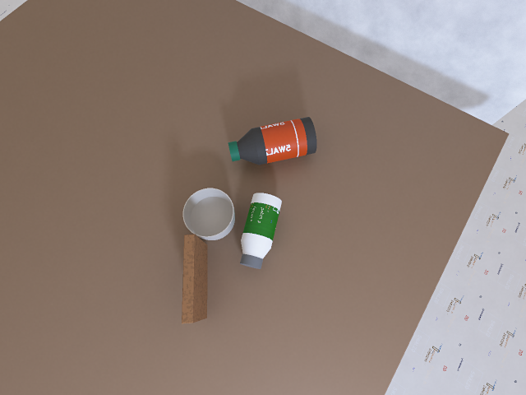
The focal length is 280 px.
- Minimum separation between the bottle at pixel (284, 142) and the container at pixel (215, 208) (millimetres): 53
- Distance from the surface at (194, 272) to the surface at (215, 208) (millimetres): 122
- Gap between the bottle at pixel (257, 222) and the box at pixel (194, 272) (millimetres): 49
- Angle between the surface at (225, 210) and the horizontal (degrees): 0
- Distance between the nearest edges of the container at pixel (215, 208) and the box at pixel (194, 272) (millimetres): 5
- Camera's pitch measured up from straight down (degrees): 19
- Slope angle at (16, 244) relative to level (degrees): 0
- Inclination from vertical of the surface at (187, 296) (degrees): 90
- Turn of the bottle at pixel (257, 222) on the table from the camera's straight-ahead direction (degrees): 17
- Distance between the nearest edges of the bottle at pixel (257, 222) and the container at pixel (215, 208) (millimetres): 18
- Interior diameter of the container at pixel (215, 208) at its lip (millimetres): 70
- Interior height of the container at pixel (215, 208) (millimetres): 29
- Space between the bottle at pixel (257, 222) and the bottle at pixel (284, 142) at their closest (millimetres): 51
